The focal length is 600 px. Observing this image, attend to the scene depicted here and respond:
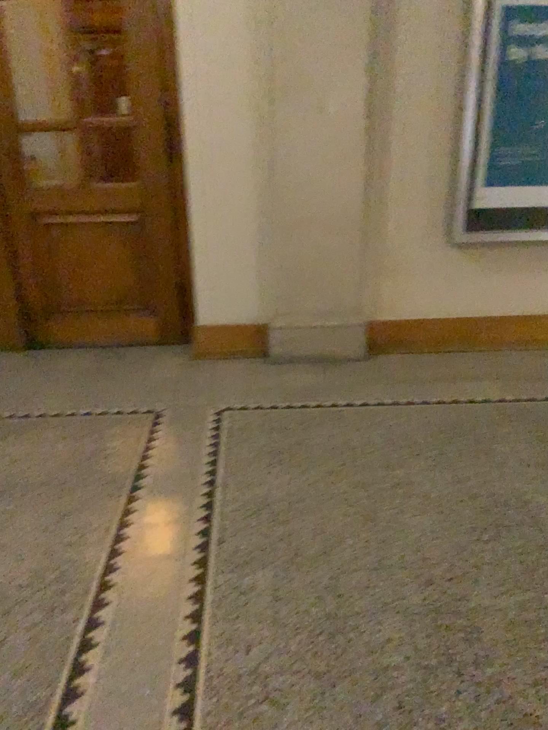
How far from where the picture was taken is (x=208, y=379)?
3.57 meters

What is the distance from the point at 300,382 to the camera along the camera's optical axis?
350 cm

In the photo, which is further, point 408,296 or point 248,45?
point 408,296

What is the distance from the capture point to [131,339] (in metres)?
4.12

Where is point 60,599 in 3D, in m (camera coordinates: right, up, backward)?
(-0.69, -0.78, -1.94)

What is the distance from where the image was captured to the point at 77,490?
2508 millimetres

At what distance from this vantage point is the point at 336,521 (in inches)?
90.1

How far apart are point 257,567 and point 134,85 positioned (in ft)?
9.15

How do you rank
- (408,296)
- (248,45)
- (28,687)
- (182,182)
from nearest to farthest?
(28,687) → (248,45) → (182,182) → (408,296)

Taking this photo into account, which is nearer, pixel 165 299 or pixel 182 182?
pixel 182 182

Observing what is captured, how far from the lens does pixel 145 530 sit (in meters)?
2.25

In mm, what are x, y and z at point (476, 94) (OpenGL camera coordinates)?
(1138, 1469, -3367)

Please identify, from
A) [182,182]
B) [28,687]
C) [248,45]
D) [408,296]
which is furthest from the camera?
[408,296]

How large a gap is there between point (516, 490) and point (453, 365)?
4.34 feet

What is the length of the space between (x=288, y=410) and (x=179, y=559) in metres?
1.22

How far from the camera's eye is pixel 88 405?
10.8 feet

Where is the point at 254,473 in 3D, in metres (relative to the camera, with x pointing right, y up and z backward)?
(-0.08, -0.50, -2.61)

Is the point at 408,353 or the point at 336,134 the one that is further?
the point at 408,353

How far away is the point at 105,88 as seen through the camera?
3529mm

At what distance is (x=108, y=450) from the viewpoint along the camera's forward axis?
9.25ft

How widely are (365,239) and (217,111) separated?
1149mm

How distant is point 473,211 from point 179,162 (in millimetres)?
1761

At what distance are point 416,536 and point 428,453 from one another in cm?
60
